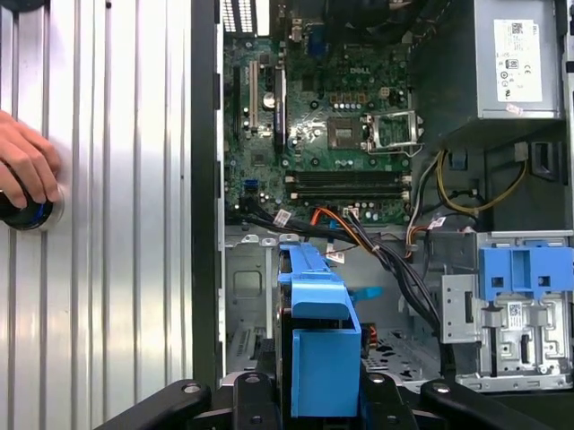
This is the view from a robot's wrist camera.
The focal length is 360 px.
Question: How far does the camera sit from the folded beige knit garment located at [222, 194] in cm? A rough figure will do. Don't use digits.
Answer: folded beige knit garment not visible

